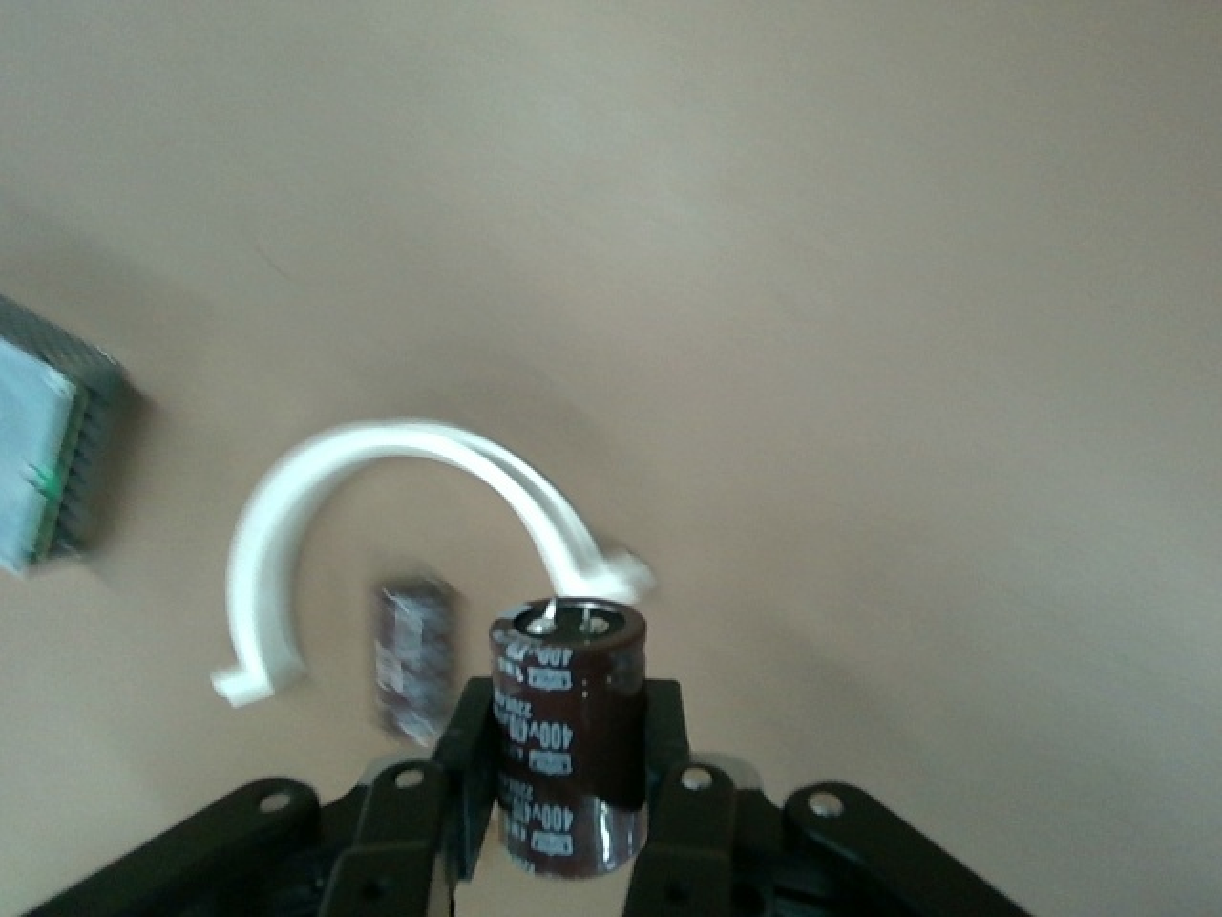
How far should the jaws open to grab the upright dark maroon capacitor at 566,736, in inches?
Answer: 1.0 in
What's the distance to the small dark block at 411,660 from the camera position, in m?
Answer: 0.301 m
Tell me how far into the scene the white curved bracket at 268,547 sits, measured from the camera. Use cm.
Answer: 32.5 cm
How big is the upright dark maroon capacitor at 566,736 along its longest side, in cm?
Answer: 5.1 cm
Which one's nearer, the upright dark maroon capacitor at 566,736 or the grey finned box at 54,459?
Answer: the upright dark maroon capacitor
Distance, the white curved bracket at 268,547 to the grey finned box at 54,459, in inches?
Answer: 4.0 in
